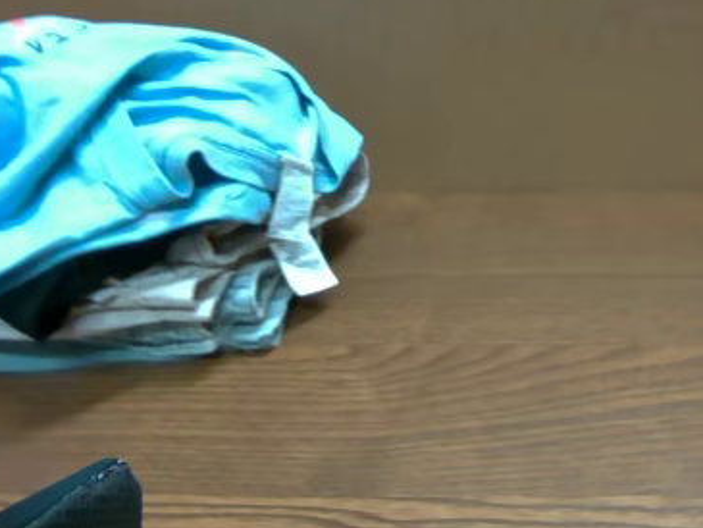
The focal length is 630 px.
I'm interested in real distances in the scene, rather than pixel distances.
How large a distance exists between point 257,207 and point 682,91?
39.8 cm

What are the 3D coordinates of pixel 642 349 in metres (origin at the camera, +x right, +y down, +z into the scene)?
(0.183, 0.054, 0.371)

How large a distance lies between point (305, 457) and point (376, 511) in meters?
0.05

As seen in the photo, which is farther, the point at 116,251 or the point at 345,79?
the point at 345,79

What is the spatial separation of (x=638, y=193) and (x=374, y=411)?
372mm

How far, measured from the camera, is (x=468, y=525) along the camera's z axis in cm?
28.1

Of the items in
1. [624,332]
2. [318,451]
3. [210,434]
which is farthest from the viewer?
[624,332]

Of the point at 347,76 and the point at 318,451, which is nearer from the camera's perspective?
the point at 318,451

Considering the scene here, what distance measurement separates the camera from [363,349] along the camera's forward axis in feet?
1.33

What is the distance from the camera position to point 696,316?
1.294 ft

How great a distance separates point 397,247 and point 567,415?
230 millimetres

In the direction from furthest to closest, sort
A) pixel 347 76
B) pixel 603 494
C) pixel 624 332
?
pixel 347 76
pixel 624 332
pixel 603 494

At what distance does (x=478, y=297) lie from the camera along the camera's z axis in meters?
0.45

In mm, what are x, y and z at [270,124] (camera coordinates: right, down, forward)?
(-46, -83, 386)

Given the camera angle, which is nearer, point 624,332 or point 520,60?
point 624,332

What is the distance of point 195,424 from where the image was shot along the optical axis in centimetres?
36.4

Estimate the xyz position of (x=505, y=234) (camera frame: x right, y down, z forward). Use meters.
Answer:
(0.133, -0.026, 0.527)

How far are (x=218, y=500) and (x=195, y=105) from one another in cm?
20.9

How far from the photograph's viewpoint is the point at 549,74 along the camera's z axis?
0.54m

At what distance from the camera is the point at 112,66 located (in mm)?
347

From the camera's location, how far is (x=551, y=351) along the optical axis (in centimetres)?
38.1

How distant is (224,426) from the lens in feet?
1.18

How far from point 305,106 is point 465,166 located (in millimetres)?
210
